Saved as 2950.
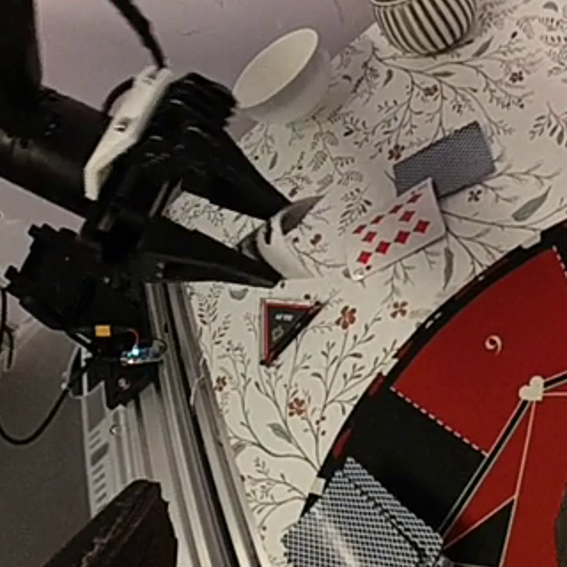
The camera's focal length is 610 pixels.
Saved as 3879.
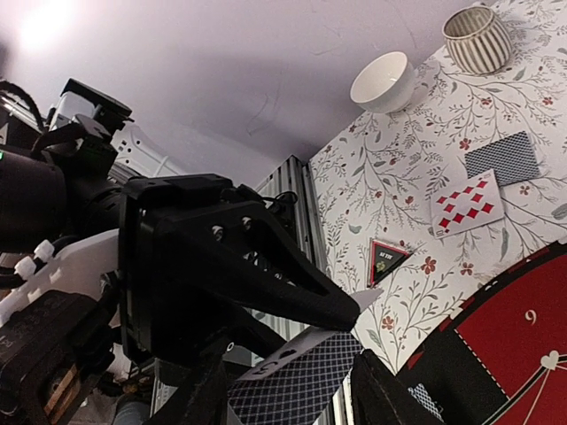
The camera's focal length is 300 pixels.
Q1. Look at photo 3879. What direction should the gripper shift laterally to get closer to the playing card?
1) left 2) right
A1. 2

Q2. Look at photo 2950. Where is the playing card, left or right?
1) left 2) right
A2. 2

